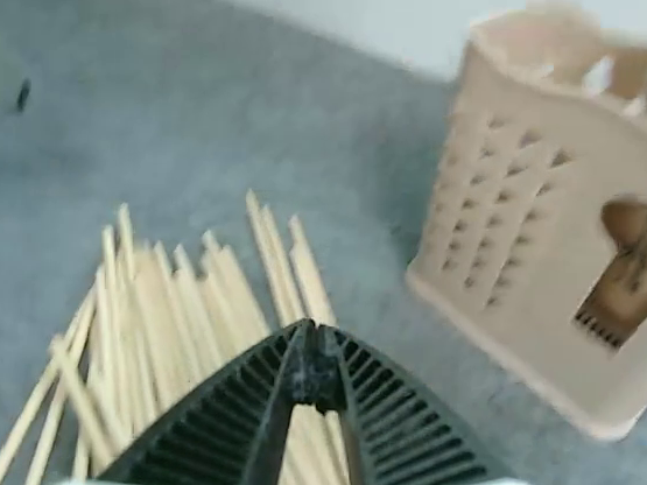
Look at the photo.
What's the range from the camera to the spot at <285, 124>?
about 0.405 metres

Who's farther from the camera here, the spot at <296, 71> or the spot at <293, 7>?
the spot at <293, 7>

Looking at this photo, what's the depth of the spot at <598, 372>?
about 0.231 metres

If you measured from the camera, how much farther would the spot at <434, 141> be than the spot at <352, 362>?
about 0.292 metres

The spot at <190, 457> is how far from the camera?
about 0.086 metres

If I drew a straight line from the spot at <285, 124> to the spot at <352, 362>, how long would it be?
about 0.317 metres

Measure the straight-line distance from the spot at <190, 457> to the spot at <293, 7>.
about 0.536 metres

